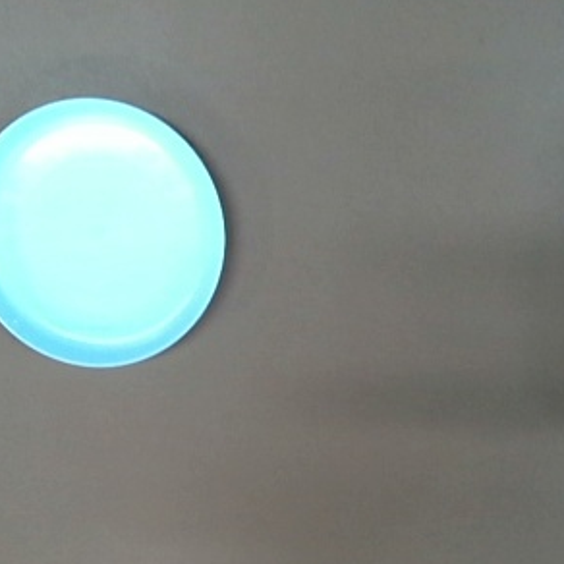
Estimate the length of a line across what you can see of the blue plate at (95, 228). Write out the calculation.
True size ≈ 18.4 cm
Opposite edges: (94, 99), (94, 366)
Size in pixels = 366 − 99 = 267 px
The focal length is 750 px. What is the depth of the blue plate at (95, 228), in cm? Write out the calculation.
Distance from the camera = focal length × true size ÷ size in pixels = 750 × 18.4 ÷ 267 = 51.7 cm
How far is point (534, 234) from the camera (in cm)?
52.1
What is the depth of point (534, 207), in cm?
51.5
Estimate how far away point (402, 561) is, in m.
0.599
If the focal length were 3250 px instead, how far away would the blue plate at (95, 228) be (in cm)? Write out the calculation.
Distance from the camera = focal length × true size ÷ size in pixels = 3250 × 18.4 ÷ 267 = 224.0 cm
